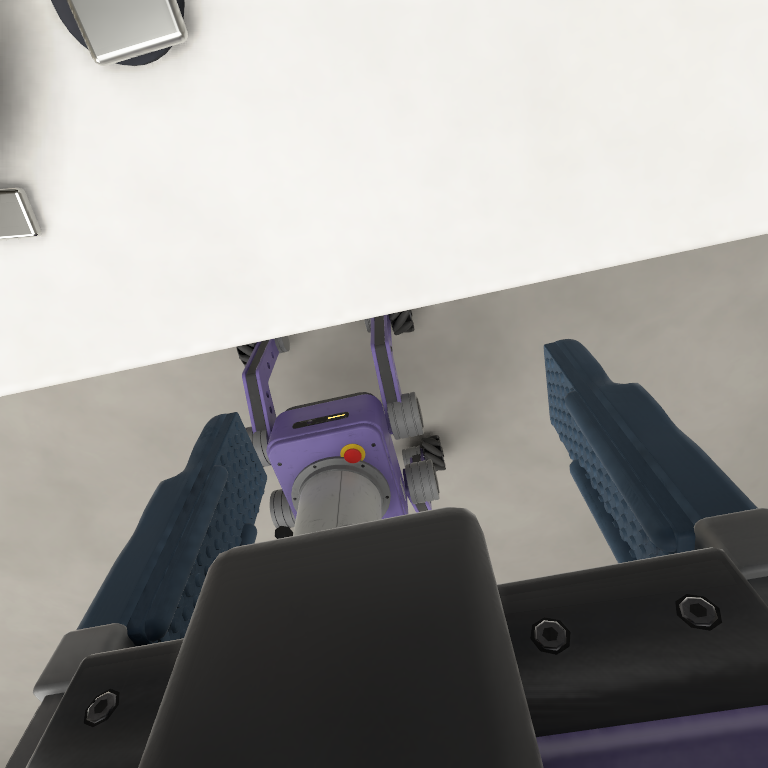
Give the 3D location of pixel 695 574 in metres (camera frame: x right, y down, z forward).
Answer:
(0.040, 0.025, 0.064)

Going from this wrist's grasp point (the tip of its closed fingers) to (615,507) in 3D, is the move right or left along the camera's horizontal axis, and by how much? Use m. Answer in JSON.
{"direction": "right", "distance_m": 0.048}

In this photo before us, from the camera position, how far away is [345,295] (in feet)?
1.15

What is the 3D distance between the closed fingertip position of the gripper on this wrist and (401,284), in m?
0.21

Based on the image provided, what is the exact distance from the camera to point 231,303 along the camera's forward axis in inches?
13.90

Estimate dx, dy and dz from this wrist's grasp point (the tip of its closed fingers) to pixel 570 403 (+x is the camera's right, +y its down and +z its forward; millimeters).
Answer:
(42, -5, -37)

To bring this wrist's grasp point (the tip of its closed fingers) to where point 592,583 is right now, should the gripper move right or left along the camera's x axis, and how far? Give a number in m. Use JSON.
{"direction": "right", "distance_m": 0.024}

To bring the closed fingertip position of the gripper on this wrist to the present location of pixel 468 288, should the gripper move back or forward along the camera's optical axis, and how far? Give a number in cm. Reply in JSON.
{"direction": "forward", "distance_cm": 19.3}

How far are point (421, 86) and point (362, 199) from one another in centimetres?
7.2

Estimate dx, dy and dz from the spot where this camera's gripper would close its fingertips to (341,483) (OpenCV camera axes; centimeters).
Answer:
(-8.1, 17.2, 74.9)

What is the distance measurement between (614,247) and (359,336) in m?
0.95

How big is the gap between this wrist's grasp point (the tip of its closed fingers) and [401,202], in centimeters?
20.7

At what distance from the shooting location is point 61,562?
1.64 metres

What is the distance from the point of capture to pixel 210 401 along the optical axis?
1.35m

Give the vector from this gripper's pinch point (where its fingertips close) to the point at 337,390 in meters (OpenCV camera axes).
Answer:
(-0.129, 0.008, 1.179)

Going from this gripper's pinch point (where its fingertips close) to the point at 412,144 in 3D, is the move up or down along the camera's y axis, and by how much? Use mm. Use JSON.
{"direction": "up", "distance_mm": 157}

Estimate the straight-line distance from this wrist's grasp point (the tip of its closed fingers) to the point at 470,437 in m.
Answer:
1.29

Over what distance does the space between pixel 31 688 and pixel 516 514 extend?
2.05m

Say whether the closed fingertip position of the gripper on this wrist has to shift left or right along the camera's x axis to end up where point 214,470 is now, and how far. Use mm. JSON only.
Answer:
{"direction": "left", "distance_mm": 48}

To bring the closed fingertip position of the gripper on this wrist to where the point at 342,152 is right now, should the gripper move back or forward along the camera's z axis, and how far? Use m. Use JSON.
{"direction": "forward", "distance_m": 0.148}
